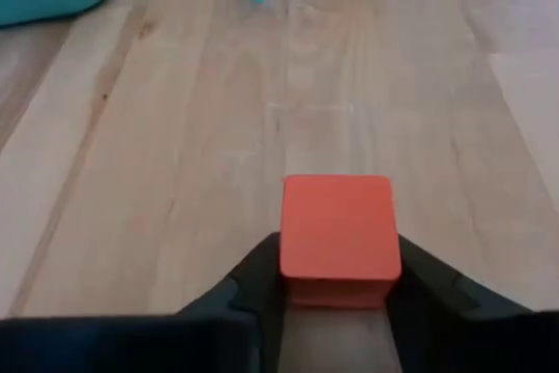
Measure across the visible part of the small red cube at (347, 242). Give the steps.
Physical span ≈ 2.9 cm
Edge pixels: (281, 242), (399, 242)
Apparent span = 399 - 281 = 118 px
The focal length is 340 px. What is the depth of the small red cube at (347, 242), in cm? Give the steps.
Depth = focal length · physical span / apparent span = 340 · 2.9 / 118 = 8.4 cm
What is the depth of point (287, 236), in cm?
8.3
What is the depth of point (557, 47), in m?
0.140
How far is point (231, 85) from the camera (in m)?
0.153
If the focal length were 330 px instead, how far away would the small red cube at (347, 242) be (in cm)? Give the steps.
Depth = focal length · physical span / apparent span = 330 · 2.9 / 118 = 8.1 cm
